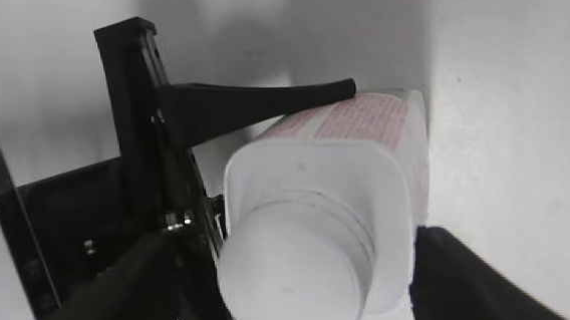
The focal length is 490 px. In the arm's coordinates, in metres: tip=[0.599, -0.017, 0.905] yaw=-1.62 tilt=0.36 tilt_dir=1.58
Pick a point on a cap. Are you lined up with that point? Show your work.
Cap: at (294, 286)
Going straight down, the gripper lands at: (296, 265)
Error right in the image ≈ 0.003 m
Error up in the image ≈ 0.000 m
Image right, in the arm's axes = (cos(yaw), sin(yaw)) = (cos(-1.62), sin(-1.62)) = (-0.049, -0.999)
Image up, in the arm's axes = (-sin(yaw), cos(yaw)) = (0.999, -0.049)
Move = error right × image right + error up × image up = 0.003 × (-0.049, -0.999) + 0.000 × (0.999, -0.049) = (0.000, -0.003) m
Target = tip + move = (0.599, -0.017) + (0.000, -0.003) = (0.599, -0.020) m
Distance to move = √(0.000² + (-0.003)²) = 0.003 m
Lined up (within 0.02 m)? 0.003 < 0.02, so yes
